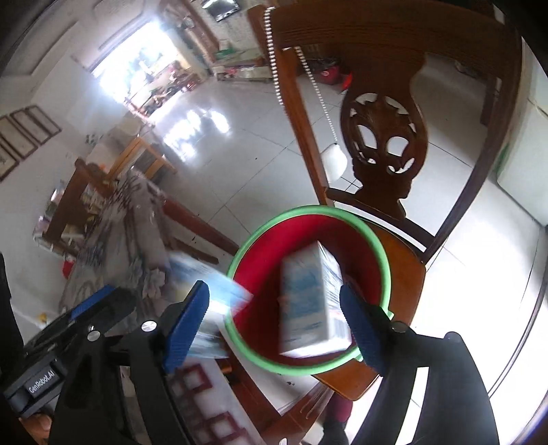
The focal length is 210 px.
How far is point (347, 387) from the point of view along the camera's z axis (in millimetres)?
362

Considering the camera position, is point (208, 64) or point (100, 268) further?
point (208, 64)

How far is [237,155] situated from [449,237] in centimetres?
156.8

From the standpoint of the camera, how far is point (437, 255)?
74.0cm

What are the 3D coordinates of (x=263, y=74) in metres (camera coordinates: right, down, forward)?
(-0.136, -1.885, 2.023)

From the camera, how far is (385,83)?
0.216 metres

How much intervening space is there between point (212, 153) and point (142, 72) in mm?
4078

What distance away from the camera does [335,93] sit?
1507 millimetres

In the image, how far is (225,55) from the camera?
248.3cm

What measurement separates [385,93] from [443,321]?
2.918ft

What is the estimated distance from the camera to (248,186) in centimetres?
139.9

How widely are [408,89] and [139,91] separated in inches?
220.03

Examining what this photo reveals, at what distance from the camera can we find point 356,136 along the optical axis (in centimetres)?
33.8

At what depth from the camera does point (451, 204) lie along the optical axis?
0.787 metres

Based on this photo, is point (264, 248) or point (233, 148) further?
point (233, 148)

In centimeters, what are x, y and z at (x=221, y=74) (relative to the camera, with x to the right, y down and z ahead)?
(-88.4, -262.5, 273.5)

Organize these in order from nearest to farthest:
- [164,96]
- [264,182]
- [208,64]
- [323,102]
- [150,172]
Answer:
1. [264,182]
2. [323,102]
3. [150,172]
4. [208,64]
5. [164,96]

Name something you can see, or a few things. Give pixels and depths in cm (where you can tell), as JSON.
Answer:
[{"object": "white-and-blue carton", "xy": [308, 305]}, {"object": "blurred blue-white wrapper", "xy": [219, 288]}, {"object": "bin", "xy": [240, 260], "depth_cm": 33.8}]
